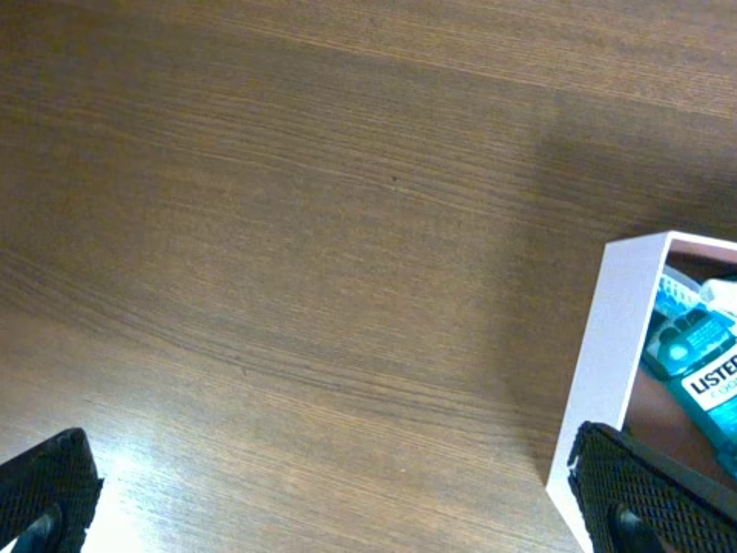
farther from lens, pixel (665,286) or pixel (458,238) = pixel (458,238)
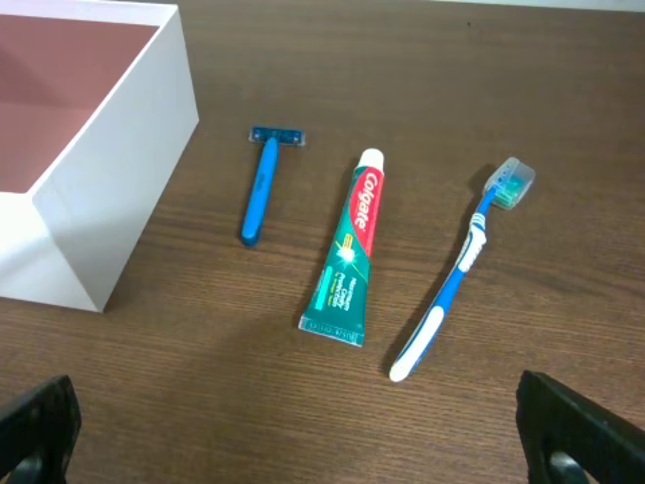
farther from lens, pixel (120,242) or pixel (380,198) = pixel (380,198)
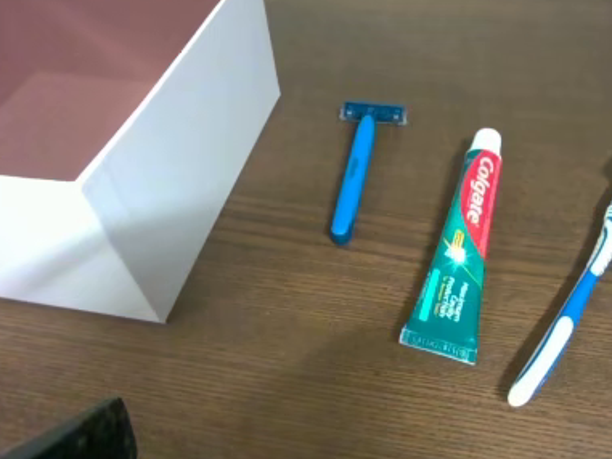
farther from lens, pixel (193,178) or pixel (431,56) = pixel (431,56)
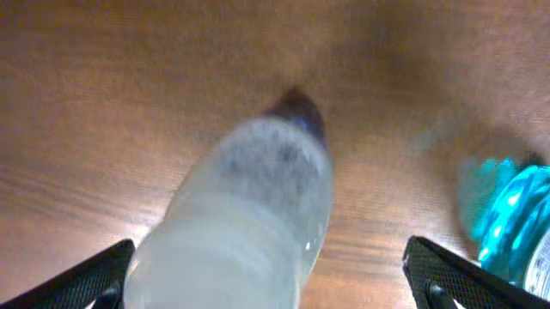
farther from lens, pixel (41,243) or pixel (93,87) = pixel (41,243)
